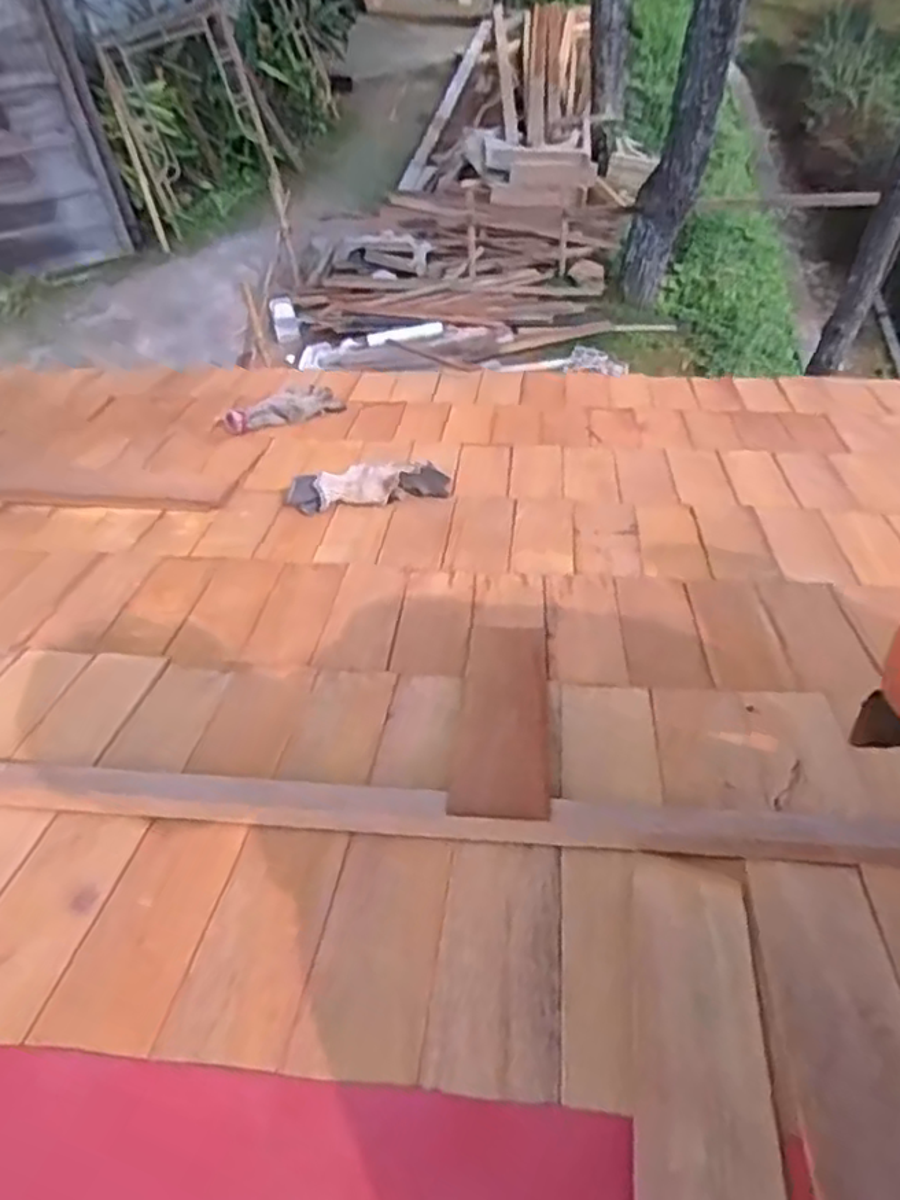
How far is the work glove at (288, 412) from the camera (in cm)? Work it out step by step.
Opposite edges: (217, 423), (334, 394)
Real span ≈ 21.2 cm
Span in pixels = √((334 − 217)² + (423 − 394)²) = 121 px
Focal length ≈ 790 px
Distance = focal length × real span / span in pixels = 790 × 21.2 / 121 = 138.4 cm
